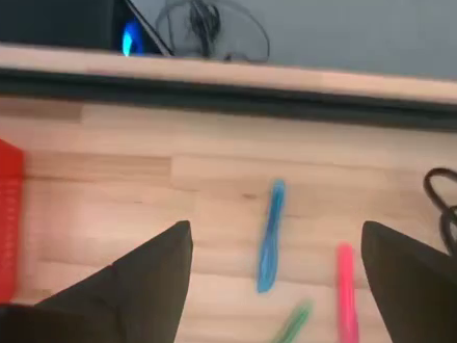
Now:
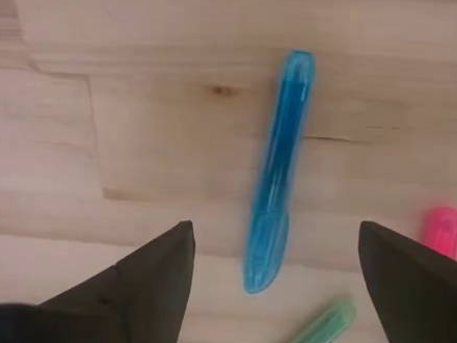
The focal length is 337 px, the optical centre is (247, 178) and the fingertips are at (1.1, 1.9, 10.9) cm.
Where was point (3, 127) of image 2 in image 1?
[151, 211]
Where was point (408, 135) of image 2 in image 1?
[327, 213]
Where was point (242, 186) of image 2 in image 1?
[255, 239]
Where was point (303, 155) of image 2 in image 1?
[283, 223]
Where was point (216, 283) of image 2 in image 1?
[242, 293]
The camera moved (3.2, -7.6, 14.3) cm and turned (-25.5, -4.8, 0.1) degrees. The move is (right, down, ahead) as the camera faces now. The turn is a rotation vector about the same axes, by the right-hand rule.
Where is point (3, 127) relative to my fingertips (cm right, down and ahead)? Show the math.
Same point in image 1: (151, 211)
Lens distortion: small
With the camera's turn undone = (151, 211) rotated by (25.5, 4.8, -0.1) degrees = (177, 57)
Disparity in x = 177 - 3 = 174 px
Pixels from centre = 177 - 247 = -70 px
Depth = (focal length * move right - pixels from centre * move ahead) / disparity = (337 * 3.2 - (-70) * 14.3) / 174 = (1078.4 - (-1001)) / 174 = 2079.4 / 174 = 12.0 cm
Right of the camera = (x - centre x) * depth / focal length = (3 - 247) * 12.0 / 337 = -8.7 cm
Down from the camera = (y - centre y) * depth / focal length = (127 - 178) * 12.0 / 337 = -1.8 cm
Offset = (right, down, depth) - fingertips = (-8.7, -1.8, 12.0) - (1.1, 1.9, 10.9) = (-9.8, -3.7, 1.1) cm
Is that point where the fingertips would close? no
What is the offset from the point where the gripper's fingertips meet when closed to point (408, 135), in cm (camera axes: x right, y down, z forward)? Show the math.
Same point in image 1: (327, 213)
Lens distortion: small
With the camera's turn undone = (327, 213) rotated by (25.5, 4.8, -0.1) degrees = (363, 57)
Disparity in y = 57 - 135 = -78 px
Pixels from centre = 57 - 178 = -121 px
Depth = (focal length * move down - pixels from centre * move ahead) / disparity = (337 * (-7.6) - (-121) * 14.3) / (-78) = (-2561.2 - (-1730.3)) / (-78) = -830.9 / (-78) = 10.7 cm
Right of the camera = (x - centre x) * depth / focal length = (408 - 247) * 10.7 / 337 = 5.1 cm
Down from the camera = (y - centre y) * depth / focal length = (135 - 178) * 10.7 / 337 = -1.4 cm
Offset = (right, down, depth) - fingertips = (5.1, -1.4, 10.7) - (1.1, 1.9, 10.9) = (4.0, -3.3, -0.2) cm
Is that point where the fingertips would close? no
